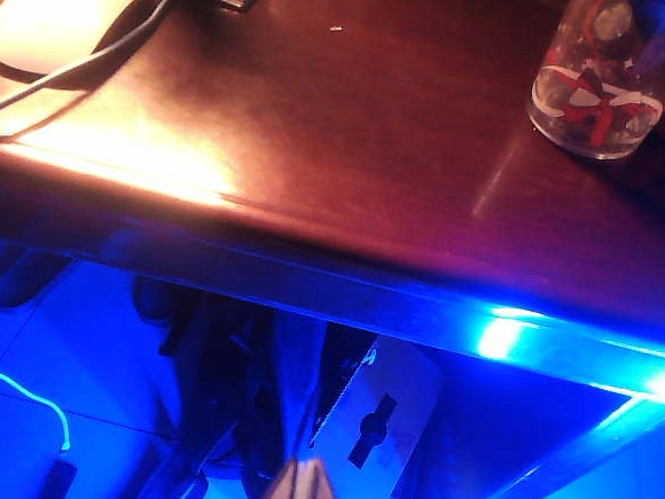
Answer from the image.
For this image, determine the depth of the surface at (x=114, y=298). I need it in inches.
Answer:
Roughly 42.8 inches
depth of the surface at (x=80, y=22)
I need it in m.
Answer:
Roughly 0.301 meters
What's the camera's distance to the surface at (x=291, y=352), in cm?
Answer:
Roughly 67.2 centimeters
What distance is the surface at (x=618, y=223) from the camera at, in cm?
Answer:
Roughly 27.5 centimeters
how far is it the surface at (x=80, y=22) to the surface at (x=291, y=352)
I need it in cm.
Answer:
Roughly 46.2 centimeters
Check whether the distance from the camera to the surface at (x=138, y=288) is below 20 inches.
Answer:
No
